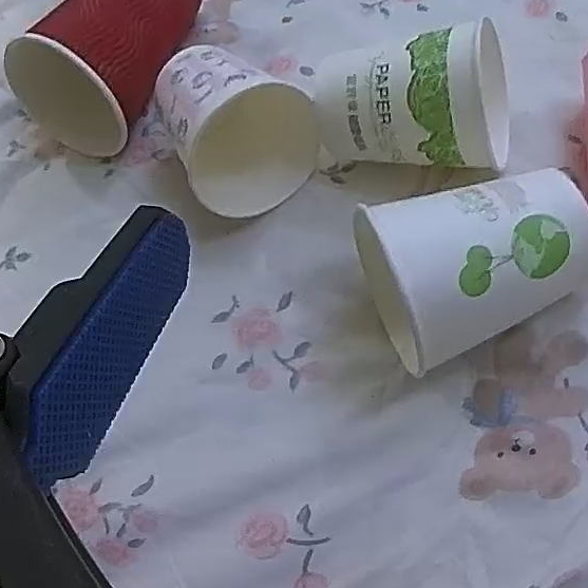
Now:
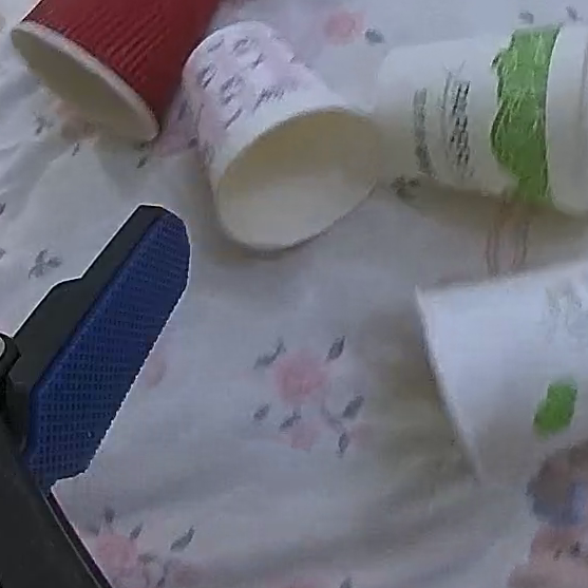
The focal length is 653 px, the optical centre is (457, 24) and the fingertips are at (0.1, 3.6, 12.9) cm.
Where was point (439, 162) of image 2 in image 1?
[367, 127]
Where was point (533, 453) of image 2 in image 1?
[466, 351]
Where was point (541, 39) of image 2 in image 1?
[440, 33]
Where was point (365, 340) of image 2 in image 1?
[312, 292]
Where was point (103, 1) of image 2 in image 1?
[89, 29]
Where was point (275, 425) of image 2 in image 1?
[232, 370]
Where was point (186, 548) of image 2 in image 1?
[146, 494]
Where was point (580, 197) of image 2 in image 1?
[480, 144]
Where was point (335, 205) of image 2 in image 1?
[281, 186]
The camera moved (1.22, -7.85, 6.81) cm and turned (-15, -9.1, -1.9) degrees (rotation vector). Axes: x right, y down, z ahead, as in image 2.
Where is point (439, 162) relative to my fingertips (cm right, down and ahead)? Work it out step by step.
In image 1: (367, 127)
Lens distortion: small
Corrected for the turn = (367, 127) rotated by (15, 9.1, 1.9) degrees = (472, -47)
Disparity in y = -47 - 162 = -209 px
Pixels from centre = -47 - 24 = -71 px
Depth = (focal length * move down - pixels from centre * move ahead) / disparity = (653 * (-7.85) - (-71) * 6.81) / (-209) = (-5126.05 - (-483.51)) / (-209) = -4642.54 / (-209) = 22.2 cm
Right of the camera = (x - centre x) * depth / focal length = (439 - 457) * 22.2 / 653 = -0.6 cm
Down from the camera = (y - centre y) * depth / focal length = (162 - 24) * 22.2 / 653 = 4.7 cm
Offset = (right, down, depth) - fingertips = (-0.6, 4.7, 22.2) - (0.1, 3.6, 12.9) = (-0.7, 1.1, 9.3) cm
Is that point where the fingertips would close? no
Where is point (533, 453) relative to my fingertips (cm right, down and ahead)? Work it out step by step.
In image 1: (466, 351)
Lens distortion: too large to triangulate
Depth: about 15.8 cm
Right of the camera: about 2.2 cm
Down from the camera: about 12.4 cm
Offset = (right, down, depth) - fingertips = (2.2, 12.4, 15.8) - (0.1, 3.6, 12.9) = (2.1, 8.8, 2.9) cm
Is that point where the fingertips would close? no
